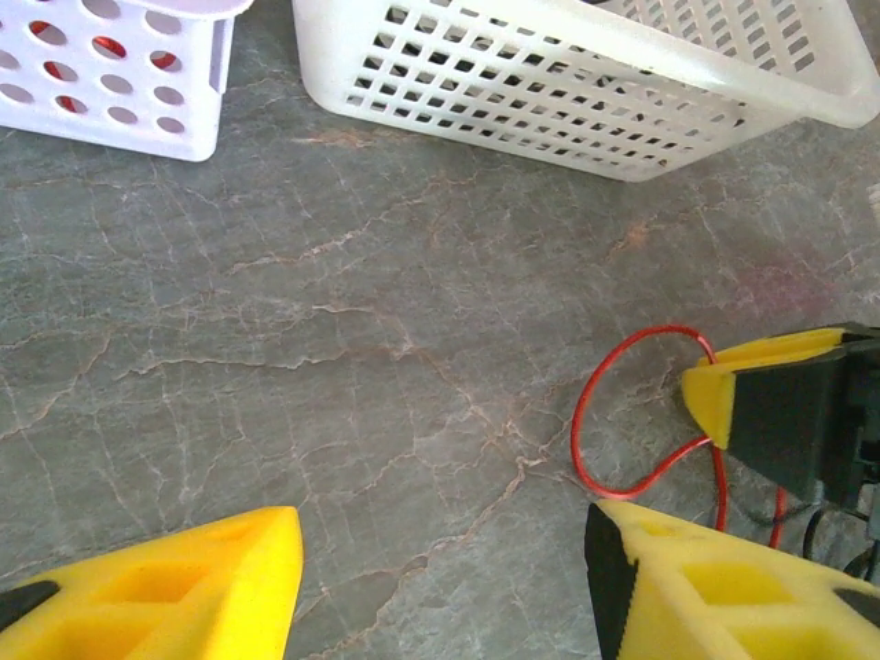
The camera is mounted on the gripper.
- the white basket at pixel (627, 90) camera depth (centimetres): 20.8
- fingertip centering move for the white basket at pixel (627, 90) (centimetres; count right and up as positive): (7.2, 6.5)
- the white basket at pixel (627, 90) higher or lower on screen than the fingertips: higher
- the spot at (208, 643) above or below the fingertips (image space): below
